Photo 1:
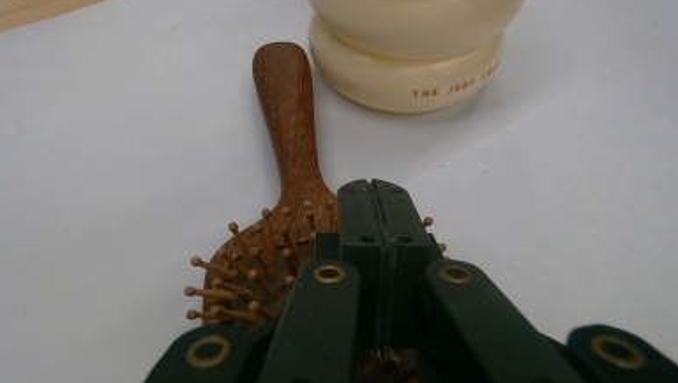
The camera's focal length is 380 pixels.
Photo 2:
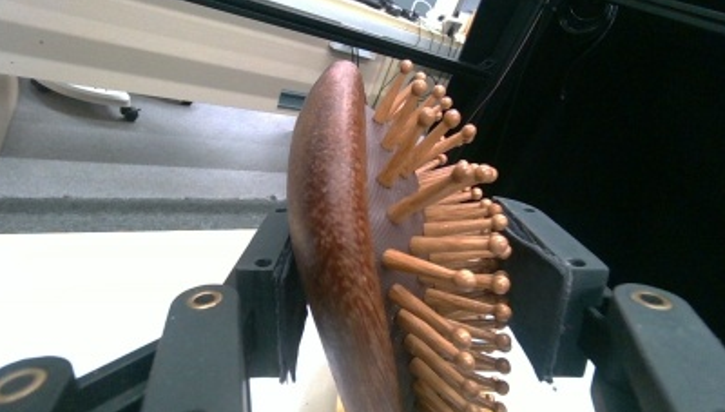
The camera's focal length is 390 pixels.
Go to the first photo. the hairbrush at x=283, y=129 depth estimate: 7 inches
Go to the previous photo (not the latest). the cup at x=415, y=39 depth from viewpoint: 6 inches
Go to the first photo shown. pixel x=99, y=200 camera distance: 7 inches
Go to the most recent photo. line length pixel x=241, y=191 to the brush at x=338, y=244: 59 inches
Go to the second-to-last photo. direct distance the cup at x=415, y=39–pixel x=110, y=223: 6 inches
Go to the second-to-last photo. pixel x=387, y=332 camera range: 3 inches
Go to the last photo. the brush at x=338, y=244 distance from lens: 3 inches
